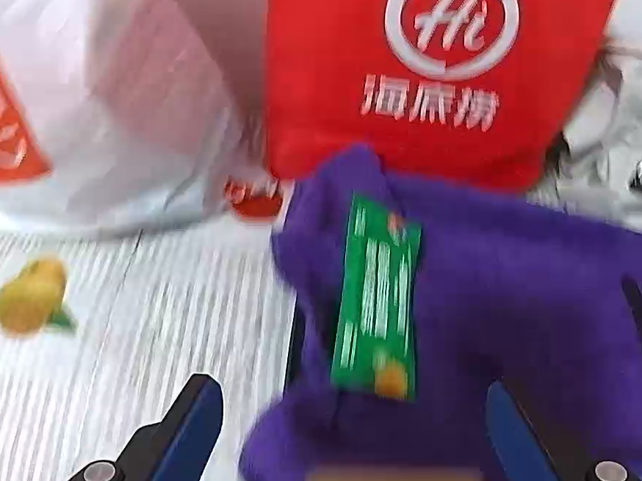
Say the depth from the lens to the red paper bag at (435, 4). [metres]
about 0.236 m

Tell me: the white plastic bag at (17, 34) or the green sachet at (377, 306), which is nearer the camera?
the white plastic bag

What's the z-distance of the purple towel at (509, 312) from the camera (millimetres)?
about 307 mm

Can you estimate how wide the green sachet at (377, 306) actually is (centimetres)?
about 4.7 cm

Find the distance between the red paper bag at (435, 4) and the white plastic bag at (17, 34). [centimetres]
about 22.8 cm

